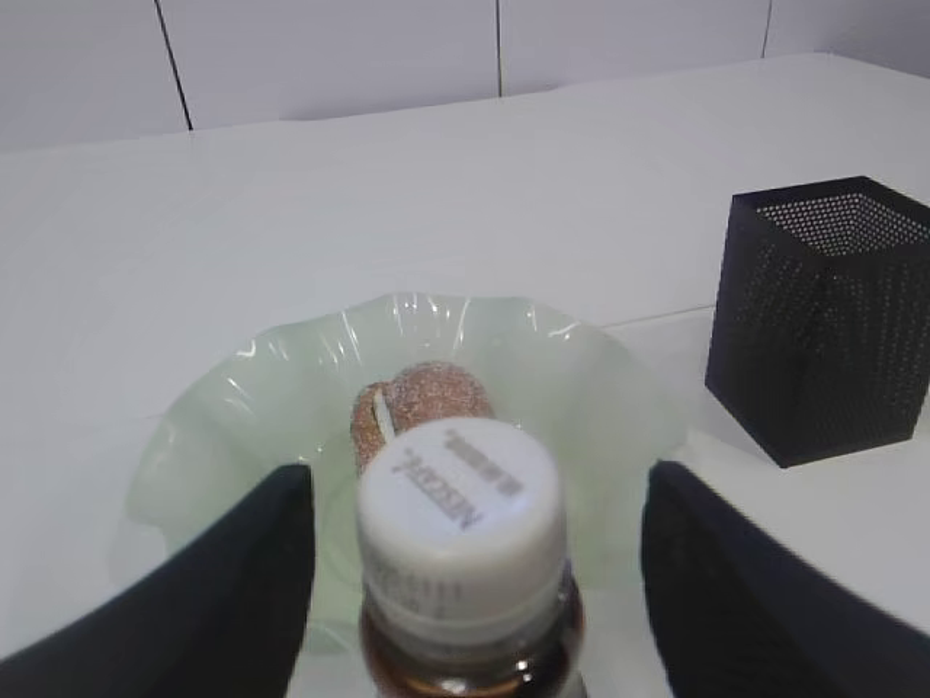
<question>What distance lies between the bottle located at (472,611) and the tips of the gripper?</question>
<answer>2.5 centimetres.</answer>
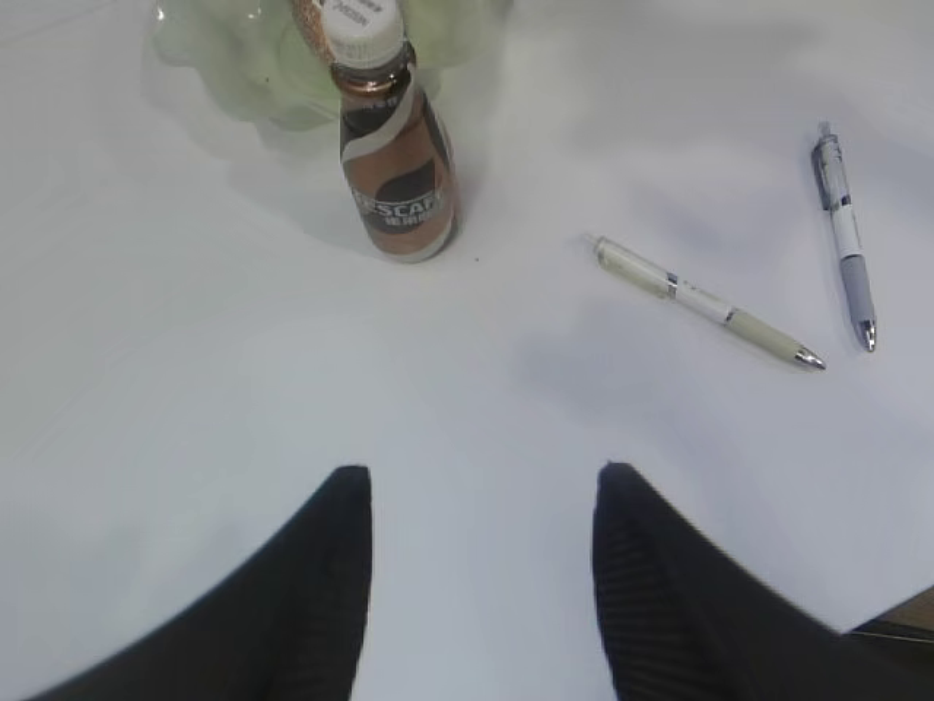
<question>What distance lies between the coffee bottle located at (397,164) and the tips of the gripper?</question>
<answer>24.8 centimetres.</answer>
